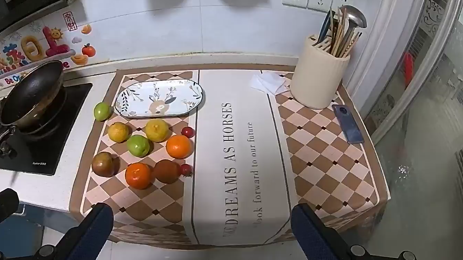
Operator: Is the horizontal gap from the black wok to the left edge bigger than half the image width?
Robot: No.
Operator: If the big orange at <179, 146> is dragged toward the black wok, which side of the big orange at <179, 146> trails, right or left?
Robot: Right.
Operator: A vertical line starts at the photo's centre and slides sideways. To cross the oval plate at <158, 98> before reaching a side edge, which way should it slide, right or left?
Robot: Left.
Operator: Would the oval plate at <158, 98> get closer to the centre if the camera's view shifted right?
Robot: No.
